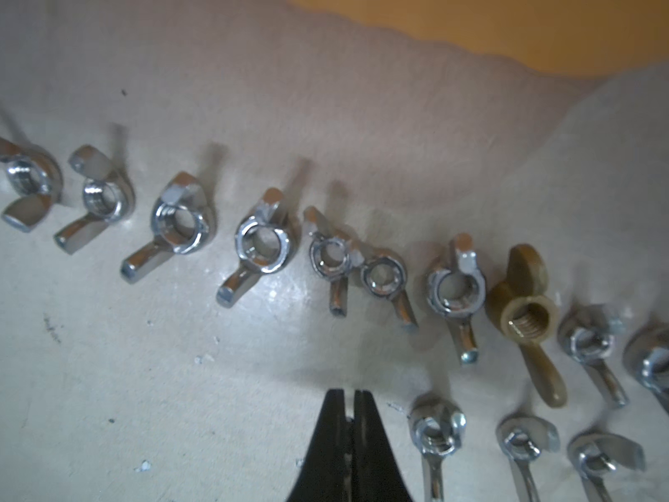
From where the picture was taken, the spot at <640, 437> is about 0.11 meters away.
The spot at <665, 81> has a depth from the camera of 0.08 meters.
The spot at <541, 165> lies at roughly 0.09 meters from the camera.
